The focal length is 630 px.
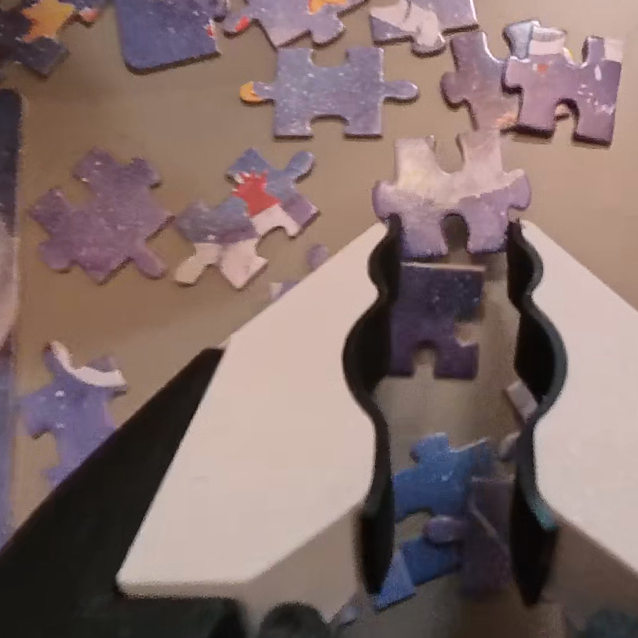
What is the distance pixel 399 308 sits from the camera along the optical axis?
169 mm

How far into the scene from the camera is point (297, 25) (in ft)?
0.611

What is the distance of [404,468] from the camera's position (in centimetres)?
16.6

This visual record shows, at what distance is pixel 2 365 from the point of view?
0.193m

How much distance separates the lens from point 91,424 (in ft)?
0.607

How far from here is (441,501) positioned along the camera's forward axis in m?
0.162

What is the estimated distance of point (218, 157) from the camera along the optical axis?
18.8 centimetres

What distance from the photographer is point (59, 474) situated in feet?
0.608

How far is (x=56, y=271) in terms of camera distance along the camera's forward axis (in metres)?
0.193
